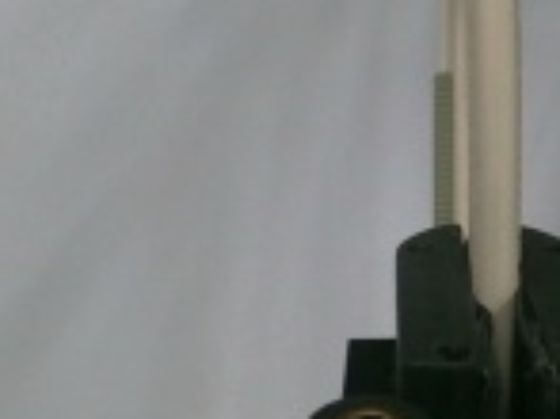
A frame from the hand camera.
quick q: the point at (x=302, y=314) under 49 centimetres from the cam? Answer yes or no.
Yes
The point at (x=379, y=371) closer than the point at (x=318, y=81)? Answer yes or no.
Yes
How far from the camera would you say the point at (x=89, y=62) is?
Approx. 31.2 centimetres
How far from the camera would you say the point at (x=554, y=306) is?
Approx. 8.5 centimetres
So how far away from us is the point at (x=200, y=417) in this picture?
Approx. 22.7 centimetres
Could you check if the point at (x=81, y=257) is closer to the camera than 40 centimetres? Answer yes or no.
Yes
I'm wondering how far the point at (x=89, y=62) is from the point at (x=302, y=314).
Approx. 13.1 centimetres
